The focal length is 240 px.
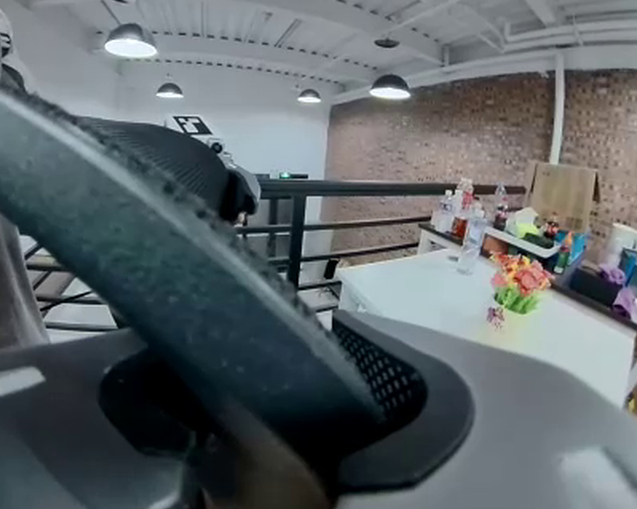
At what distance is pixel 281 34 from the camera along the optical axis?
2.749 metres

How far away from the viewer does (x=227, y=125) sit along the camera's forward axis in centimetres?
488.7

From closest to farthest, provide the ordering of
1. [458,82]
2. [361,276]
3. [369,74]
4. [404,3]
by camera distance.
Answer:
1. [361,276]
2. [404,3]
3. [458,82]
4. [369,74]

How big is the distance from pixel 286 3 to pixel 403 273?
2.830 m

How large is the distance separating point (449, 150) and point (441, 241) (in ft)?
9.112

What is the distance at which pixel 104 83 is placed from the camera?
2.757 m

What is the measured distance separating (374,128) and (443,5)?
3350 millimetres

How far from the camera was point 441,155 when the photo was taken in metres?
3.394

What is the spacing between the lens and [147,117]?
4023 mm

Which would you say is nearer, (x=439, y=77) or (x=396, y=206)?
(x=439, y=77)

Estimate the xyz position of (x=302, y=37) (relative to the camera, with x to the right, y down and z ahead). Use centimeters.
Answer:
(-17.2, -342.6, 285.9)

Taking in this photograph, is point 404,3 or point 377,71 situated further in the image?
point 377,71

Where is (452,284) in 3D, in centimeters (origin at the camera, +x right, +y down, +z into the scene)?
(43.4, 11.1, 76.2)

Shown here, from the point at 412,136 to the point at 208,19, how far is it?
383.3 cm

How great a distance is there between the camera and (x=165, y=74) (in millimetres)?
3720

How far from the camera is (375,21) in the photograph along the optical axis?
2.092m

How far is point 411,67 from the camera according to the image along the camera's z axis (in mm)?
3492

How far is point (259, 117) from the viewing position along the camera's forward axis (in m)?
5.103

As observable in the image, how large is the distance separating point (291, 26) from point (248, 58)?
1.092 metres

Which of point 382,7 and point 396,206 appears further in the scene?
point 396,206

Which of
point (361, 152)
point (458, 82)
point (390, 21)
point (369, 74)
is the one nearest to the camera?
point (390, 21)

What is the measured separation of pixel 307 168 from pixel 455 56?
444.8 cm

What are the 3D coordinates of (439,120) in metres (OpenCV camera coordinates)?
(1.987, -2.006, 3.251)
